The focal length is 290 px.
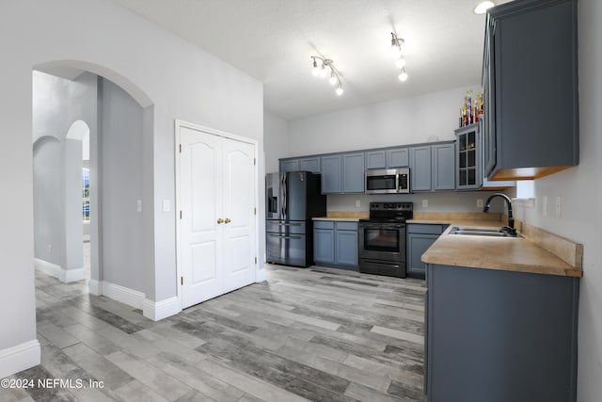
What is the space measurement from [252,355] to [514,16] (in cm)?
264

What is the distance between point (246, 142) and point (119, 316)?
8.33 ft

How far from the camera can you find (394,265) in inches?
177

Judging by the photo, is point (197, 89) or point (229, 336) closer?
point (229, 336)

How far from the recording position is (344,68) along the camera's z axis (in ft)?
12.7

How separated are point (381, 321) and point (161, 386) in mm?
1940

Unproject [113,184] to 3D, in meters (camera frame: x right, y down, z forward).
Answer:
(-2.30, -0.21, 3.50)

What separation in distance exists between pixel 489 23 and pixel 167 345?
3122 millimetres

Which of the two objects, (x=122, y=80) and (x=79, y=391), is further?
(x=122, y=80)

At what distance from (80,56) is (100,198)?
6.14ft

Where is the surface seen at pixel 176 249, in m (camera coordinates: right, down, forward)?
(-1.35, 0.52, 3.09)

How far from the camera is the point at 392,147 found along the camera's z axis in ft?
15.8

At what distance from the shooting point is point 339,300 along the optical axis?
11.2 ft

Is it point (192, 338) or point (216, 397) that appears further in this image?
point (192, 338)

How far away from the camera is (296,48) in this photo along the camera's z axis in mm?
3371

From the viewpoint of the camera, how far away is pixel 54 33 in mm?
2227

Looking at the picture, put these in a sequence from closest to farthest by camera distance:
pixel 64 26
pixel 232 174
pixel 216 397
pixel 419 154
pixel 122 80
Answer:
pixel 216 397, pixel 64 26, pixel 122 80, pixel 232 174, pixel 419 154

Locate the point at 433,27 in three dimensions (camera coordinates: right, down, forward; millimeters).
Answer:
(1367, -1790, 2957)

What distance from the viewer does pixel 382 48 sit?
336 cm

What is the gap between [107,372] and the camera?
200 cm

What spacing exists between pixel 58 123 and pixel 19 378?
3.73m

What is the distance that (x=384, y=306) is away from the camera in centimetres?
321

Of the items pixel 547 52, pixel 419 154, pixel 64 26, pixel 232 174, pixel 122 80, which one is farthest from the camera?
pixel 419 154
